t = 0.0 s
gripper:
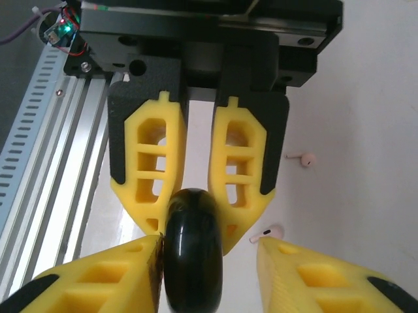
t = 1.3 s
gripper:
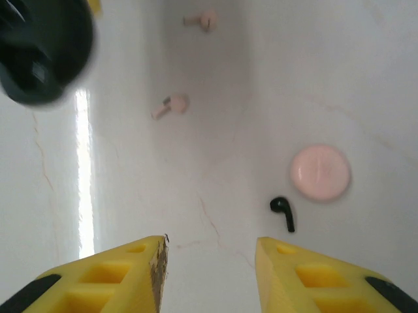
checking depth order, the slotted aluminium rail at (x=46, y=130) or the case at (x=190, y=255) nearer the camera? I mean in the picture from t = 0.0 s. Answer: The nearer one is the case.
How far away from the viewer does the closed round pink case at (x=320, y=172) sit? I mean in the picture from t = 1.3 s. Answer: About 21.3 cm.
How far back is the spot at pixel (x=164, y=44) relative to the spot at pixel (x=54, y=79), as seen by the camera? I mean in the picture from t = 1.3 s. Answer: 15.9 cm behind.
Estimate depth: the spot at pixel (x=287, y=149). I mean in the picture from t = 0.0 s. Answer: Approximately 30.1 cm.
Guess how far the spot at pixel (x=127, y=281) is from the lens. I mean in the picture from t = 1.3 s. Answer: The depth is 6.1 cm.
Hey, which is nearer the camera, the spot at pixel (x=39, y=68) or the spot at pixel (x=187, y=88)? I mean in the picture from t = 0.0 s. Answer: The spot at pixel (x=187, y=88) is nearer the lens.
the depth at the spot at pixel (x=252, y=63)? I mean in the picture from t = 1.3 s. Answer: It's 25.1 cm away.
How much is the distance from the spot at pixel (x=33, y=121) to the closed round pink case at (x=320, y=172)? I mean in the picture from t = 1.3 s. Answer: About 26.1 cm apart.
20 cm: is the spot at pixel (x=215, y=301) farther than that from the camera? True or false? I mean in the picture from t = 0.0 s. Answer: false
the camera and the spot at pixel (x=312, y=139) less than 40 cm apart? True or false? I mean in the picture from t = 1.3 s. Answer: true
